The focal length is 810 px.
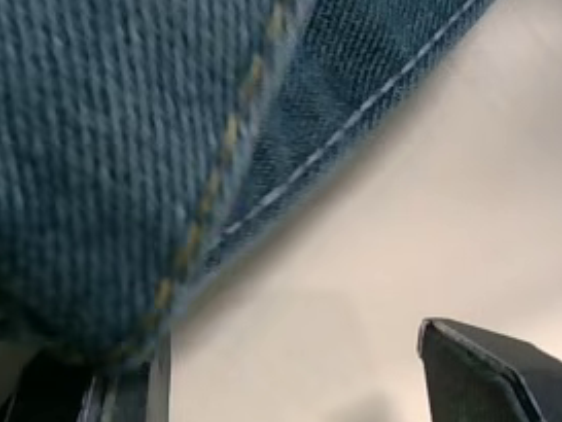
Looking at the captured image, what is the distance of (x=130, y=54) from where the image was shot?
2.64 inches

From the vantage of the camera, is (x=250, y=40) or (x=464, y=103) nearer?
(x=250, y=40)

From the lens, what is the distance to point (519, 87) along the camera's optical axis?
0.160 meters

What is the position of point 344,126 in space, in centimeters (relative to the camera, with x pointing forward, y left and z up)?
(12.3, -0.9, 1.2)

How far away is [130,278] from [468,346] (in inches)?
1.46

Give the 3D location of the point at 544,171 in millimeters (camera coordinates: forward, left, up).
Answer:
(155, -49, 7)

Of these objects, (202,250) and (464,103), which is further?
(464,103)

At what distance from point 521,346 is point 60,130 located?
51mm

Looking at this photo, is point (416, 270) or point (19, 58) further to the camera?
point (416, 270)

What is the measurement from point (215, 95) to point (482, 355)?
36 millimetres

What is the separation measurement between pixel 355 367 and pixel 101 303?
0.060 m

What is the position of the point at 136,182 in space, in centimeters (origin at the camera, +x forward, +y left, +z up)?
(6.6, 1.2, 0.2)

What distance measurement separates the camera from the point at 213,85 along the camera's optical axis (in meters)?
0.070

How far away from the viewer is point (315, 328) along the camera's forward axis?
0.118m

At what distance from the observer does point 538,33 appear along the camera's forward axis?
17.0 centimetres

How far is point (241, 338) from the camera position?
0.112 metres

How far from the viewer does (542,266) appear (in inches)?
5.72

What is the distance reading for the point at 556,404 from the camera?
0.229 feet

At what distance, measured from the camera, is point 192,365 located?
0.107 m

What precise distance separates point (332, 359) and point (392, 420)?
1.3 centimetres
